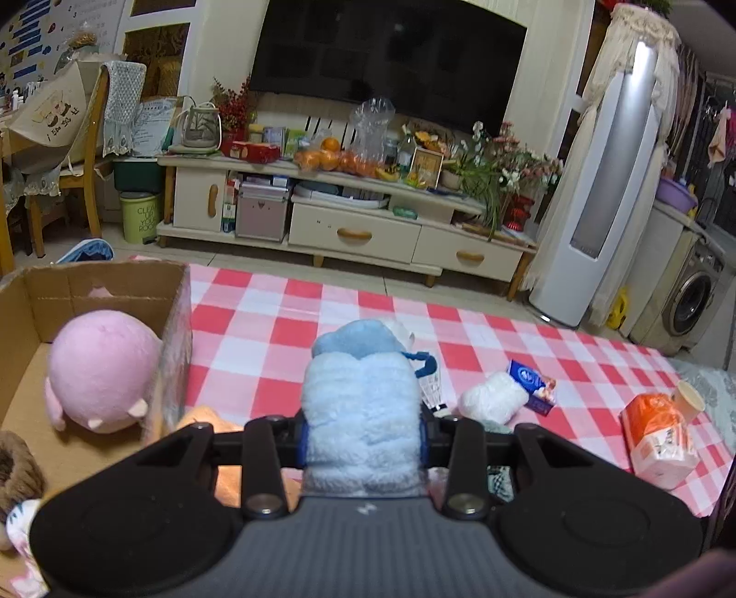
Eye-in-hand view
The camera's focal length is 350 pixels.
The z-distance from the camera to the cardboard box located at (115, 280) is 25.4 centimeters.
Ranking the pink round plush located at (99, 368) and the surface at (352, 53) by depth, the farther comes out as the surface at (352, 53).
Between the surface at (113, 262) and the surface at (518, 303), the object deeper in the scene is the surface at (518, 303).
